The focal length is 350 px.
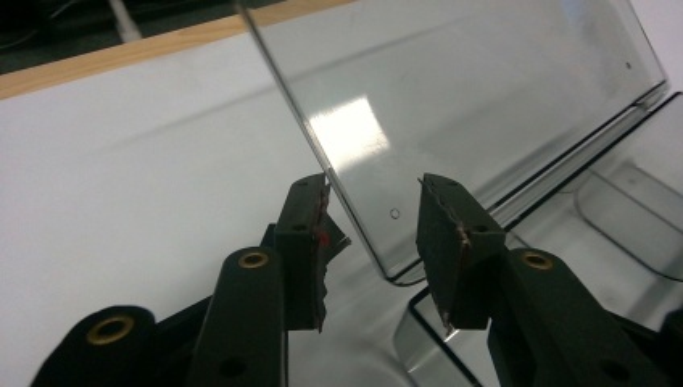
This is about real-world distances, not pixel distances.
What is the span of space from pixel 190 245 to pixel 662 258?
0.217 m

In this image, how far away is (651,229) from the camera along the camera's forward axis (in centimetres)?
17.2

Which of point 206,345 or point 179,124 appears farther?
point 179,124

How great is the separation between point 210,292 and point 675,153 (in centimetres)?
27.2

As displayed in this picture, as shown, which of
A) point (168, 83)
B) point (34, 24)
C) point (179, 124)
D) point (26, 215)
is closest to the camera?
point (26, 215)

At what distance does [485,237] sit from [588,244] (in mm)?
130

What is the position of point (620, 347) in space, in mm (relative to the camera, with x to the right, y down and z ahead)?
(39, 22, 49)

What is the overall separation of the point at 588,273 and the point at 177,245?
0.606 feet

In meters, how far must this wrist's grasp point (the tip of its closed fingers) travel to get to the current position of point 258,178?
0.089

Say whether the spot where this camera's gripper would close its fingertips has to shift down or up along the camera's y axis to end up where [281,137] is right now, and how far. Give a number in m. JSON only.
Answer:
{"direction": "up", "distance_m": 0.034}

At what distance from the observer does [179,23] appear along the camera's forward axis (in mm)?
1497

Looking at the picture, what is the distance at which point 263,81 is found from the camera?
0.762 feet

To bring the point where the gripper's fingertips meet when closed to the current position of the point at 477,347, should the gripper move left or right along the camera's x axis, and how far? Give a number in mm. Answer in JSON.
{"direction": "right", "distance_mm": 42}

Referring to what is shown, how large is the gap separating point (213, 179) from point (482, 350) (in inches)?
5.73

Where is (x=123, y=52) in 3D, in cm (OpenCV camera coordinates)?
(-16.4, -10.6, 26.0)

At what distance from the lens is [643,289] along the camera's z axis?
0.498ft

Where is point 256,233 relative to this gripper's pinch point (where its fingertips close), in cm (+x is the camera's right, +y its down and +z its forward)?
(-4.9, 1.6, 5.1)

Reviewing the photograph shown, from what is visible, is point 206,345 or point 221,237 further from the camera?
point 221,237

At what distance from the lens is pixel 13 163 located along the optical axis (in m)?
0.180

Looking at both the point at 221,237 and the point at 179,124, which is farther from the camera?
the point at 179,124

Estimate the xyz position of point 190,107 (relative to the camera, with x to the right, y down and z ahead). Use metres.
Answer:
(-0.093, -0.053, 0.214)

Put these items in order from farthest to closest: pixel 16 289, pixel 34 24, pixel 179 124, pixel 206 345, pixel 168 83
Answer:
pixel 34 24 > pixel 168 83 > pixel 179 124 > pixel 16 289 > pixel 206 345

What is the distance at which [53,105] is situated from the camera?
0.682 feet

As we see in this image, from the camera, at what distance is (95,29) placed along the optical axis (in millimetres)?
1435

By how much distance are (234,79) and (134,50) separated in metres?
0.095

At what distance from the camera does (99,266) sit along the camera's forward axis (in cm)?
14.9

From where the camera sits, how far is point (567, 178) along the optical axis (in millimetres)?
131
